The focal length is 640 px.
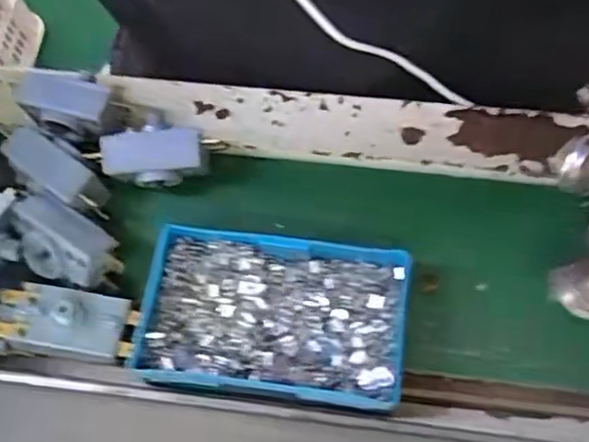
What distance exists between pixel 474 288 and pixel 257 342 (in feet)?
0.347

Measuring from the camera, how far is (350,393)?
0.913ft

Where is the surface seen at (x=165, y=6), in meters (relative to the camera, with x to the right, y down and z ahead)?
(-0.068, -0.114, 0.347)

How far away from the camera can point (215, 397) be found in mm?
282

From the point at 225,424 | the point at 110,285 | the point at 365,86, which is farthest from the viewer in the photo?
the point at 365,86

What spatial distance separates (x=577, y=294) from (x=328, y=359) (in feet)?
0.367

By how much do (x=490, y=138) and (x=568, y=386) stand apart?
0.126m

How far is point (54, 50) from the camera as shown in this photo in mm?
1217

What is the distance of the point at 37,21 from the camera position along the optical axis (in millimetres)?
1192

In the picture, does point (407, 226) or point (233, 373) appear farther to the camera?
point (407, 226)

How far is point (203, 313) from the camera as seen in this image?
0.985 ft

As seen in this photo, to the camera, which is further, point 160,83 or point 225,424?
point 160,83

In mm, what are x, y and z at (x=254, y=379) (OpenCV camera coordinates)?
(-18, 70, 288)

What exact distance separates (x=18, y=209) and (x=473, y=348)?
0.222m

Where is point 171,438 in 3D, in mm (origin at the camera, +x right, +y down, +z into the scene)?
(-50, 90, 269)

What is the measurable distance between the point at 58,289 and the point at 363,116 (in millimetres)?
172

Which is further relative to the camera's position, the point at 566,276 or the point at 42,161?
the point at 42,161

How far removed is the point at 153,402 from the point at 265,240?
0.087 metres

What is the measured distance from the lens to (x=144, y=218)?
1.078 ft

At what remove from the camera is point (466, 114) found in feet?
1.088

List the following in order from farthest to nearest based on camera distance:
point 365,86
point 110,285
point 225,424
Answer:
point 365,86, point 110,285, point 225,424

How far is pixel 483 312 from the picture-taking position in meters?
0.302

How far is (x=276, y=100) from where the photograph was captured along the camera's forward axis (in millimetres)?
347
